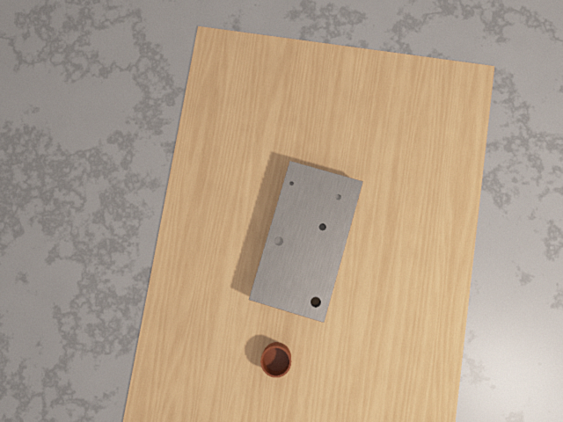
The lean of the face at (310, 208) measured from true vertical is 90°.
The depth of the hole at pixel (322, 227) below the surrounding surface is 0.014 m.
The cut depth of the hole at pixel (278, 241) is 0.004 m.
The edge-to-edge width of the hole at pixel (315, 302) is 0.011 m.
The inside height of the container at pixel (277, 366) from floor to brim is 0.018 m.
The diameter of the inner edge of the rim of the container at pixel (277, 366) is 0.029 m.
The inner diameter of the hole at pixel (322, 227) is 0.008 m.
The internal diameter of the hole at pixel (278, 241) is 0.010 m.
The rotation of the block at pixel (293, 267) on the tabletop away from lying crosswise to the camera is 74°.
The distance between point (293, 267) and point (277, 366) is 0.113 m.
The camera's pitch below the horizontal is 84°.
